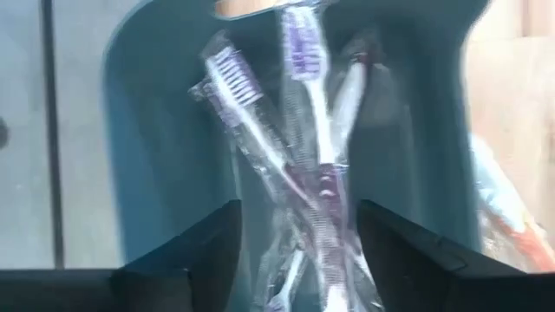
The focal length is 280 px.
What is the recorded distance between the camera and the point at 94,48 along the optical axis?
0.226 metres

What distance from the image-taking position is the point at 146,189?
13.0cm

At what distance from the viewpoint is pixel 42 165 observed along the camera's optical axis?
253mm

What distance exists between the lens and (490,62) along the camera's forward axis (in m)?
0.141

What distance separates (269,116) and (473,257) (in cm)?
10.0

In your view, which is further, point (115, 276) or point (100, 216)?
point (100, 216)

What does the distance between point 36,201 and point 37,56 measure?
5.16 inches

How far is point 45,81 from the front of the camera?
9.73 inches

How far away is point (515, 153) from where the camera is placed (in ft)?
0.457

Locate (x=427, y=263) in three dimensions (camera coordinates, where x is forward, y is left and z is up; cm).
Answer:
(6.5, -3.5, -2.4)

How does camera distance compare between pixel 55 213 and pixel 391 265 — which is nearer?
pixel 391 265

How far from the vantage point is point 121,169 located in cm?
12.0

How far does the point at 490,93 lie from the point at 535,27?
0.115 feet

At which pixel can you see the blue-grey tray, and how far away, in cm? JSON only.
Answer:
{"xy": [165, 146], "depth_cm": 14.0}

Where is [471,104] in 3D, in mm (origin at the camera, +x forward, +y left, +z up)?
(144, -99, 28)

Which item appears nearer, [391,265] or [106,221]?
[391,265]

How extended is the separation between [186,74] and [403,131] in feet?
0.383

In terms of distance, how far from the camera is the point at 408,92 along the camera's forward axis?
14.5cm
